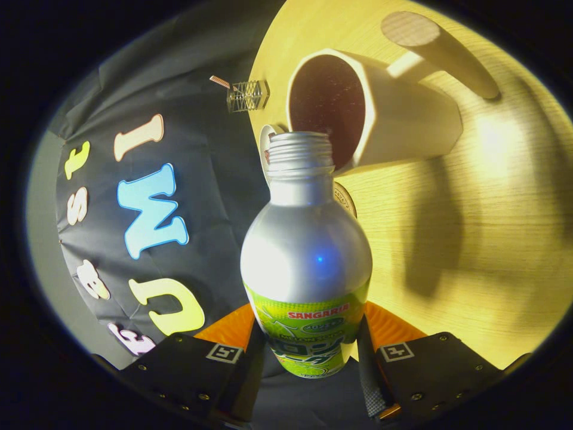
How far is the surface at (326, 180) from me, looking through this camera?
Somewhere near 0.08m.
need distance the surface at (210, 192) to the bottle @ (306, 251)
Best guess: 0.65m.
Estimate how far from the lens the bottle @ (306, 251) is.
Depth: 0.07m.
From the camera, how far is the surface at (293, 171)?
That's 0.08m.
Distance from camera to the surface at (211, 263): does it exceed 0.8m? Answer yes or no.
no
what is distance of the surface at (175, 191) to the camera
Around 0.63m.
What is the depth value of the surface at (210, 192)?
I'd estimate 0.65m.
